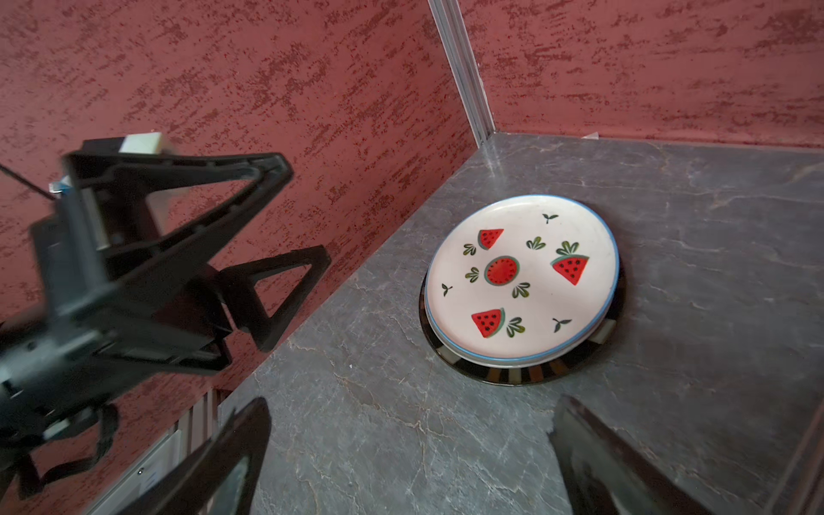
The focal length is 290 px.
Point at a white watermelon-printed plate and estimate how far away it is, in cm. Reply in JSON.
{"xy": [522, 277], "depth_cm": 32.1}
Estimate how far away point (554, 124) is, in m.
0.527
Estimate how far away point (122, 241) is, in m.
0.102
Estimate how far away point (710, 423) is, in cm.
20.7
